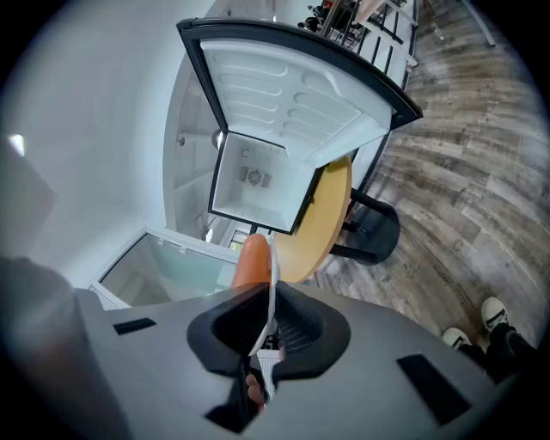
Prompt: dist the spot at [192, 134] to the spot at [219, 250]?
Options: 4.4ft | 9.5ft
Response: 9.5ft

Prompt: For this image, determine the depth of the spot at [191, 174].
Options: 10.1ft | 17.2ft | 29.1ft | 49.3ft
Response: 10.1ft

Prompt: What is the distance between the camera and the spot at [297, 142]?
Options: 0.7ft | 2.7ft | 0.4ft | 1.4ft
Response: 1.4ft

